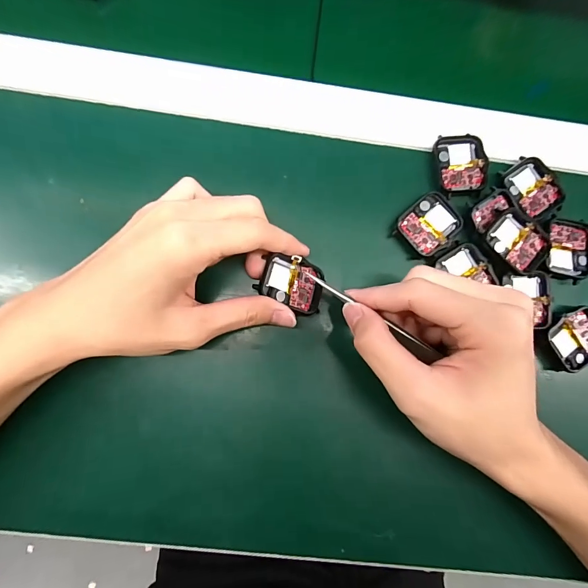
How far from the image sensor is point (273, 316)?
8.68 inches

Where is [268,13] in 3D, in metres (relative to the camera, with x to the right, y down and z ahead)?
(-0.094, -1.042, 1.287)

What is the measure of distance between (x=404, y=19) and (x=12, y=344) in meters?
1.613

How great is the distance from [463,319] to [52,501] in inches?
10.96

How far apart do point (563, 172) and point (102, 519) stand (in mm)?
470

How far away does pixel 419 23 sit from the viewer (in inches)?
49.66

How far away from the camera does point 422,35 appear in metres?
1.269

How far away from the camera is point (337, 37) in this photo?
56.11 inches

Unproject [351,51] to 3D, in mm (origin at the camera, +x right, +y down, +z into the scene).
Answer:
(240, -1007, 1436)

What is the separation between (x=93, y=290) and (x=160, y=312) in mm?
37

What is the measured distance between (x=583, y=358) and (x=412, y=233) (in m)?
0.150

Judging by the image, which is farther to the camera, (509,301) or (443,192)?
(443,192)

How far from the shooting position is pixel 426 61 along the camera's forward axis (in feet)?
4.230

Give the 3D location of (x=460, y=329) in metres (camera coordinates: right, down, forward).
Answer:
(0.085, 0.018, 0.177)

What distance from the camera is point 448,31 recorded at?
47.87 inches

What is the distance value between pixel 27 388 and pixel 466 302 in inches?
9.61

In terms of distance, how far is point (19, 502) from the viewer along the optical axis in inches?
8.79

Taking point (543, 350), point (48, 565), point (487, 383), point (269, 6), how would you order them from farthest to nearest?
point (269, 6)
point (48, 565)
point (543, 350)
point (487, 383)

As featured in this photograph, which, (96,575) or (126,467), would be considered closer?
(126,467)

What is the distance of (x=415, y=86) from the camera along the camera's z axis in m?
1.337

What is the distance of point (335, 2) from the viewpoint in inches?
53.47

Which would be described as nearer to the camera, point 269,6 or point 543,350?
point 543,350

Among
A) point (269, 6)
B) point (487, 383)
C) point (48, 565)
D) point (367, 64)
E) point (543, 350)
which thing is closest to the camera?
point (487, 383)
